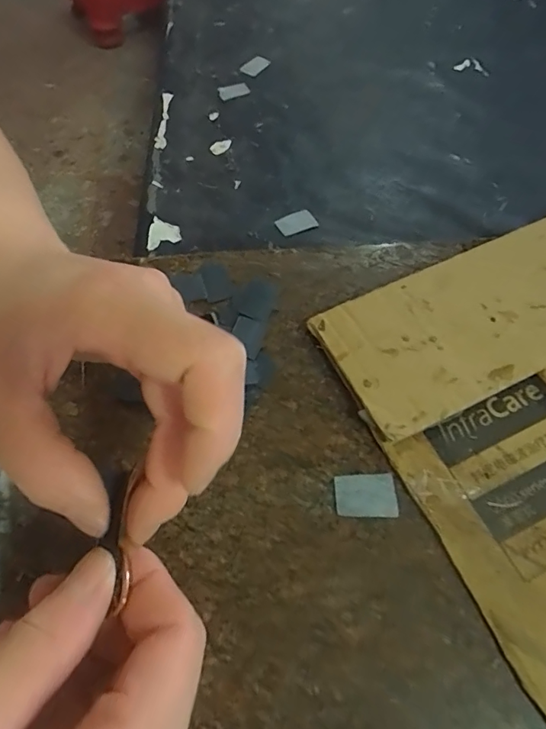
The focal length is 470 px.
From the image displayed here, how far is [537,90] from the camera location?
419 millimetres

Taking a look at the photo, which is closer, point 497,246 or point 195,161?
point 497,246

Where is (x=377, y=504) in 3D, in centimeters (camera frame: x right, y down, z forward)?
(4.9, 6.4, 24.8)

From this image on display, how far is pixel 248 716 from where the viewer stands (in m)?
0.22

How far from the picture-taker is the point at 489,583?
0.23m

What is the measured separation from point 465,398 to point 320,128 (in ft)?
0.90

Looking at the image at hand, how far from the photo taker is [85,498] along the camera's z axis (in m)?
0.15

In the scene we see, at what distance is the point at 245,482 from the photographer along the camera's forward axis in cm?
25.3

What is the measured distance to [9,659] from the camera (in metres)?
0.13

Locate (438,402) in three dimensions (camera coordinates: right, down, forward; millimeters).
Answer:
(85, 16, 260)

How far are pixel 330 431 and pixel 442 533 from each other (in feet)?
0.22

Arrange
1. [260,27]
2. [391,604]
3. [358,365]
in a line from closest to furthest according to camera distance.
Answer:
[391,604] → [358,365] → [260,27]

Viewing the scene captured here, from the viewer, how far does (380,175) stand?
1.224 ft

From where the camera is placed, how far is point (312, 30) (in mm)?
461

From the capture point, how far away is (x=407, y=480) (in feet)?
0.83

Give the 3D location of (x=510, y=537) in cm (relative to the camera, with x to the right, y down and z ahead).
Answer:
(10.7, 7.5, 24.1)

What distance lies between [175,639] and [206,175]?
0.33m

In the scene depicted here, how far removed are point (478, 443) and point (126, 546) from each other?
0.18 m

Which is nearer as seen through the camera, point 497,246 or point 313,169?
point 497,246

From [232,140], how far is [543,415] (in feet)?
1.01

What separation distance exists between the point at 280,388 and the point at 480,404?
10.6 centimetres

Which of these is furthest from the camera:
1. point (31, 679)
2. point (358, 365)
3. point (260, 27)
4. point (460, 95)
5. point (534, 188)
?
point (260, 27)
